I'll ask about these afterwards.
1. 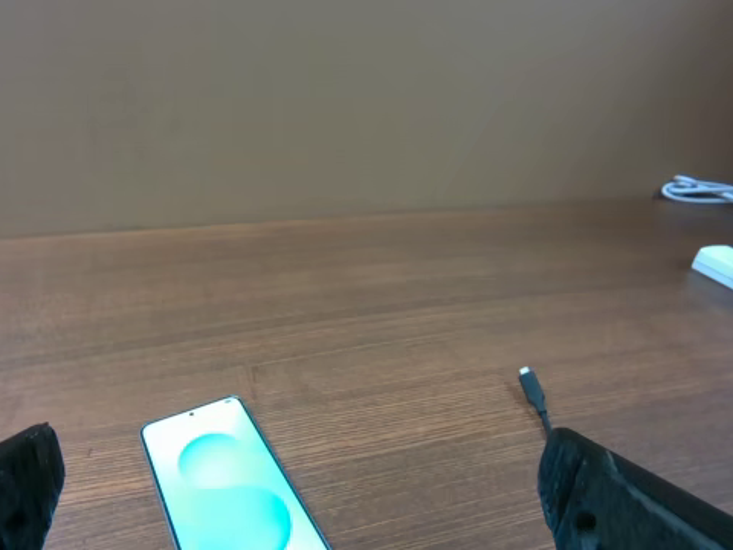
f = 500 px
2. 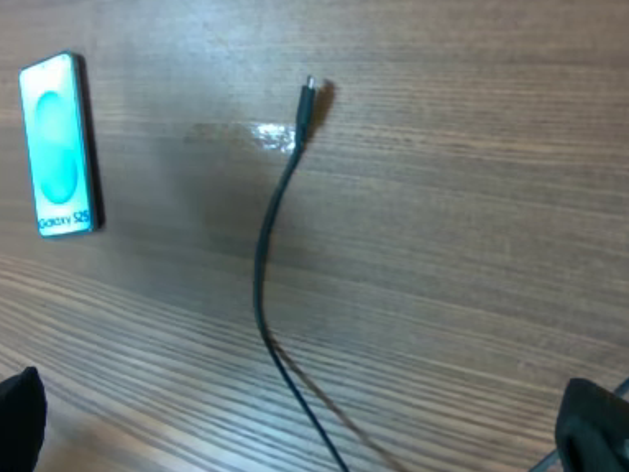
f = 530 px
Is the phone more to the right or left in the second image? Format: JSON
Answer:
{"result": "left"}
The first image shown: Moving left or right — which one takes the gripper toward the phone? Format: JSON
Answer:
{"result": "left"}
